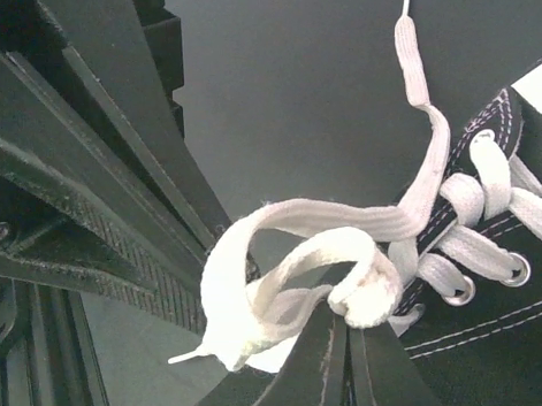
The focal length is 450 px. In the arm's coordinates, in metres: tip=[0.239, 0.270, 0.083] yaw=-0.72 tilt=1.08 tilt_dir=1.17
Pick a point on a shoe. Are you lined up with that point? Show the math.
Shoe: at (540, 275)
Going straight down, the gripper lands at: (435, 354)
Error right in the image ≈ 0.034 m
Error up in the image ≈ 0.018 m
Image right, in the arm's axes = (cos(yaw), sin(yaw)) = (cos(-0.72), sin(-0.72)) = (0.752, -0.659)
Image up, in the arm's axes = (-sin(yaw), cos(yaw)) = (0.659, 0.752)
Move = error right × image right + error up × image up = 0.034 × (0.752, -0.659) + 0.018 × (0.659, 0.752) = (0.037, -0.009) m
New position = tip + move = (0.239, 0.270) + (0.037, -0.009) = (0.276, 0.261) m
Length of the move = √(0.037² + (-0.009)²) = 0.038 m
Lined up (within 0.02 m)? 0.038 ≥ 0.02, so no
